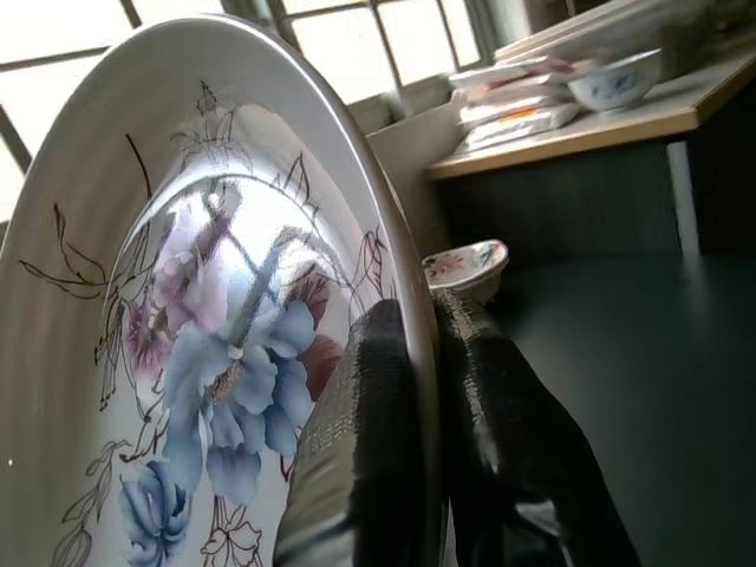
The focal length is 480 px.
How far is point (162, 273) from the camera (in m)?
0.164
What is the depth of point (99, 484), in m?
0.172
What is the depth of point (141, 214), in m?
0.173
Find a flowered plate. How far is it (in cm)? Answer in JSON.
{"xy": [206, 230], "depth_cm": 14.9}
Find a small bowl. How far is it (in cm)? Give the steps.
Position in the image: (616, 85)
Edges: (613, 63), (628, 107)
Span in the image = sqrt((628 - 613)^2 + (107 - 63)^2) = 46 px
Real span: about 6.0 cm
Distance = focal length * real span / span in the image = 480 * 6.0 / 46 = 62.6 cm
